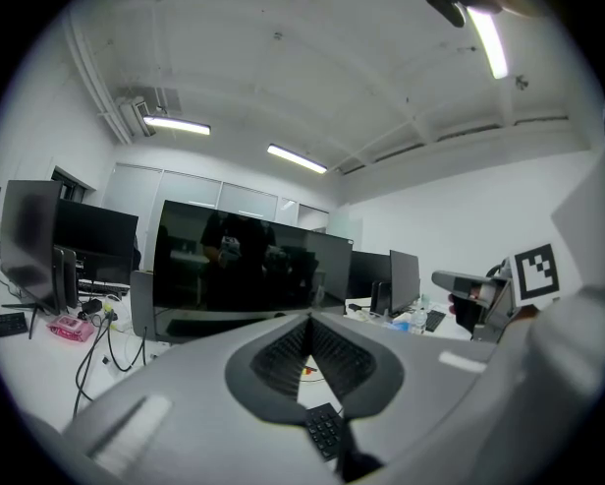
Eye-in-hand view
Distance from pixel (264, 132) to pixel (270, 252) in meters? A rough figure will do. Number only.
3.4
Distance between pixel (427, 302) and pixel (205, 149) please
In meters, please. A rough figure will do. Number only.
4.0
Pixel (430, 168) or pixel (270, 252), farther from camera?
pixel (430, 168)
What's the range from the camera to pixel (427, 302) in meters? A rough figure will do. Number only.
1.0
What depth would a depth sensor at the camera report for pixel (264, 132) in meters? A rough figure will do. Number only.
2.7
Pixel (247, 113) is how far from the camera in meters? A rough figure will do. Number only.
2.2
